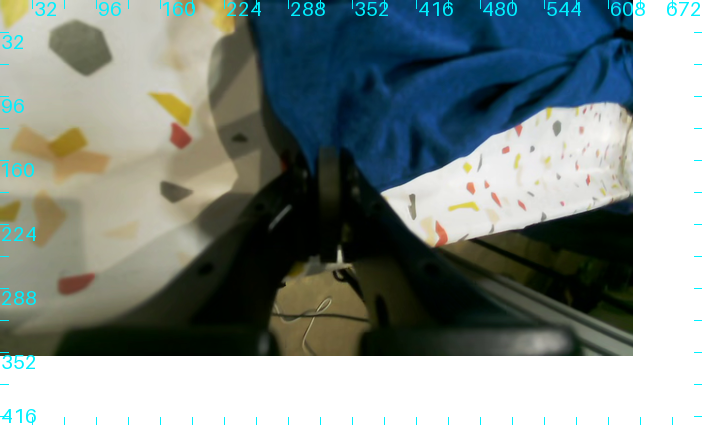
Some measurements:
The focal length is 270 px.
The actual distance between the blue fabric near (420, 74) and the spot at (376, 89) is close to 2.9cm.
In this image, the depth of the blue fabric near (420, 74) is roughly 13.1cm.
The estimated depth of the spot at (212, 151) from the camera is 9.8cm.
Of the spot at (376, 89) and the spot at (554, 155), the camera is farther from the spot at (554, 155).
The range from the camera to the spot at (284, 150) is 10.9cm.
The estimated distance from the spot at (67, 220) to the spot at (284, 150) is 7.1cm.
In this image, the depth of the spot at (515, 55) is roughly 16.4cm.
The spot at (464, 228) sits 16.1cm from the camera.
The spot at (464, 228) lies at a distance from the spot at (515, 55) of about 11.1cm.
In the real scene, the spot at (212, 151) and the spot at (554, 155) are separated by 28.5cm, point to point.
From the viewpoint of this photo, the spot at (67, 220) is 7.7cm away.
